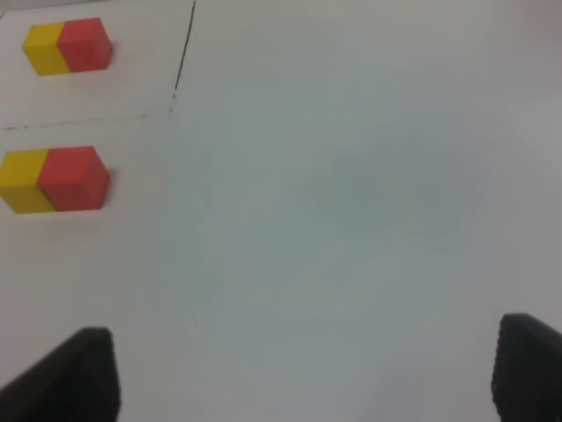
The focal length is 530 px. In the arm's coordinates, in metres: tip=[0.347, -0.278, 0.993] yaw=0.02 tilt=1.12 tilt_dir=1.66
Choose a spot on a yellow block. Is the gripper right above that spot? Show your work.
Yellow block: pixel (20, 170)
Where the gripper would land: below the image
Gap right in the image ≈ -0.242 m
Gap up in the image ≈ 0.276 m
Image right, in the arm's axes = (cos(yaw), sin(yaw)) = (cos(0.02), sin(0.02)) = (1.000, 0.020)
Image up, in the arm's axes = (-sin(yaw), cos(yaw)) = (-0.020, 1.000)
Move = gap right × image right + gap up × image up = -0.242 × (1.000, 0.020) + 0.276 × (-0.020, 1.000) = (-0.248, 0.271) m
Target = tip + move = (0.347, -0.278) + (-0.248, 0.271) = (0.099, -0.007) m
Length of the move = √((-0.248)² + 0.271²) = 0.367 m
Lined up (within 0.02 m)? 0.367 ≥ 0.02, so no
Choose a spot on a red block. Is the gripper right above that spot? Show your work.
Red block: pixel (75, 178)
Where the gripper would land: below the image
Gap right in the image ≈ -0.190 m
Gap up in the image ≈ 0.259 m
Image right, in the arm's axes = (cos(yaw), sin(yaw)) = (cos(0.02), sin(0.02)) = (1.000, 0.020)
Image up, in the arm's axes = (-sin(yaw), cos(yaw)) = (-0.020, 1.000)
Move = gap right × image right + gap up × image up = -0.190 × (1.000, 0.020) + 0.259 × (-0.020, 1.000) = (-0.195, 0.255) m
Target = tip + move = (0.347, -0.278) + (-0.195, 0.255) = (0.152, -0.023) m
Length of the move = √((-0.195)² + 0.255²) = 0.321 m
Lined up (within 0.02 m)? 0.321 ≥ 0.02, so no
